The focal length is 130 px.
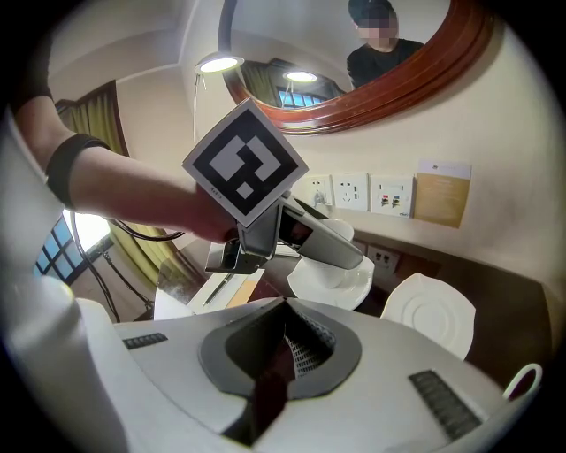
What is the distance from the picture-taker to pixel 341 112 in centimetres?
19.7

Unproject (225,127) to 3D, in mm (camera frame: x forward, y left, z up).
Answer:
(82, 45, 76)

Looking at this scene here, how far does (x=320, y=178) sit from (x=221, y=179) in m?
0.30

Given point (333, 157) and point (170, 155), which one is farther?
point (170, 155)

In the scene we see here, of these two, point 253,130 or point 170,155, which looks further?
point 170,155

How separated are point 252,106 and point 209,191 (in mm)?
75

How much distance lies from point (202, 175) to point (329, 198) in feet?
1.06

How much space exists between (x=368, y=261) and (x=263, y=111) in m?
0.48

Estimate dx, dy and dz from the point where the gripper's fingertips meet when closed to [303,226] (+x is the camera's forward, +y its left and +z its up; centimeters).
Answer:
(1.8, -2.5, 5.6)

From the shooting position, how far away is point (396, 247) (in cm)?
23.8

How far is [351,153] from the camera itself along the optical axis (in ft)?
0.82

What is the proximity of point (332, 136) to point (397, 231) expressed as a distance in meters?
0.26

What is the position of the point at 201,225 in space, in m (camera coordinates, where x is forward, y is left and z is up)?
(0.127, 0.088, 0.004)

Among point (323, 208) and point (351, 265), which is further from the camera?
point (323, 208)

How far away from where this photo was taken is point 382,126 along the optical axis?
17.6cm

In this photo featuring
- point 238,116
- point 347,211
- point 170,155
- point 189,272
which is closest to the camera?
point 238,116

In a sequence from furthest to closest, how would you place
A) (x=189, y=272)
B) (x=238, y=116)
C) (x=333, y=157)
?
(x=189, y=272) > (x=333, y=157) > (x=238, y=116)

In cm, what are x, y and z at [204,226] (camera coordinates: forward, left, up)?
(12.9, 8.5, 0.2)

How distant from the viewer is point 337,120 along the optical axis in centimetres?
21.2

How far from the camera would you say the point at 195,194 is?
0.378 feet

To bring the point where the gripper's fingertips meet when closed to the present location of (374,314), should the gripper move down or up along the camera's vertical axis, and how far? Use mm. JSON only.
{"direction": "down", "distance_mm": 70}

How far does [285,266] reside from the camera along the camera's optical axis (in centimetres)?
29.1

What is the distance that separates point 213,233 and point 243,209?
5.7 centimetres

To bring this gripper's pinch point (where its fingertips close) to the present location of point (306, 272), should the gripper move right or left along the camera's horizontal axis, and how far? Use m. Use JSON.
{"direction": "right", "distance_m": 0.049}

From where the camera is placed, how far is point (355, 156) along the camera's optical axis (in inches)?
9.78

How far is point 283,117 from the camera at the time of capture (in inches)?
11.49

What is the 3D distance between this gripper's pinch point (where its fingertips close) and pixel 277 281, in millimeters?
164
